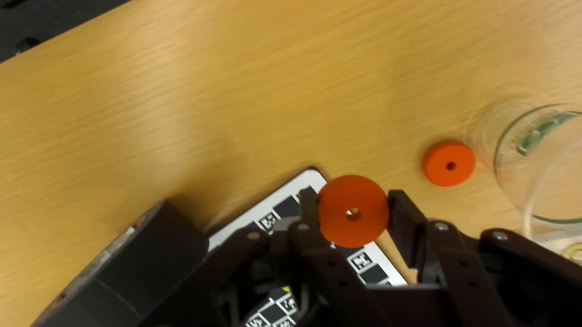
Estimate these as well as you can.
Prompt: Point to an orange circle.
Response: (341, 193)

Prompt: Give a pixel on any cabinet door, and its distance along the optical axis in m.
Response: Not in the image

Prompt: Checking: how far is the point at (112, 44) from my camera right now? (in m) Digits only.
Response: 0.244

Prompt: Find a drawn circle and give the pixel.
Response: Not found

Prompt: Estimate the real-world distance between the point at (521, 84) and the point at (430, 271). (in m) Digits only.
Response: 0.196

